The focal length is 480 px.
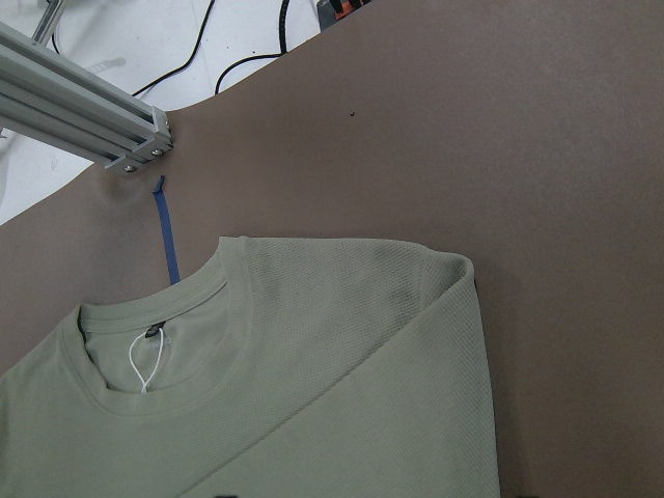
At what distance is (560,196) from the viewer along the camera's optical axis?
0.930ft

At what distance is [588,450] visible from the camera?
255 millimetres

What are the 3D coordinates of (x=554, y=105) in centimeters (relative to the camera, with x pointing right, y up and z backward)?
(13.6, 8.7, -29.4)

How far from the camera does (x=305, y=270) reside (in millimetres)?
346

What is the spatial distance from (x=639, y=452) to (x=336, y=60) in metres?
0.32

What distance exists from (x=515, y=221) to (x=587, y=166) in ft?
0.17

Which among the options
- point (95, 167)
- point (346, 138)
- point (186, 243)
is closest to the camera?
point (346, 138)

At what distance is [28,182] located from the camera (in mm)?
685

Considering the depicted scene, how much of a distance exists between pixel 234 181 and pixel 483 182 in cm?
19.5

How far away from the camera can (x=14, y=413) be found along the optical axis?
455 millimetres

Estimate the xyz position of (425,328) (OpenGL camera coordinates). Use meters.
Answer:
(0.057, -0.050, -0.294)

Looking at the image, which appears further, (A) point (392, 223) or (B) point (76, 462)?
(B) point (76, 462)

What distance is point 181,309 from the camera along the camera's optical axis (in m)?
0.39

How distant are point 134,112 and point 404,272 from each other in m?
0.25

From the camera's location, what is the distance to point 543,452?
0.866 feet

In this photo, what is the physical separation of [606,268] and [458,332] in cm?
8.9

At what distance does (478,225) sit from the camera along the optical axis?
11.86 inches

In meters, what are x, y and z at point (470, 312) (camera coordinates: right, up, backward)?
(0.081, -0.039, -0.284)

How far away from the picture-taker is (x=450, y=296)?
11.28 inches

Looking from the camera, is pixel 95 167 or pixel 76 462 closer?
pixel 76 462

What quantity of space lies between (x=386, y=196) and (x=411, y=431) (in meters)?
0.15

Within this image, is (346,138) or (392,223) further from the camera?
(346,138)

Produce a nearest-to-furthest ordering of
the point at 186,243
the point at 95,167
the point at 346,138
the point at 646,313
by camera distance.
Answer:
1. the point at 646,313
2. the point at 346,138
3. the point at 186,243
4. the point at 95,167
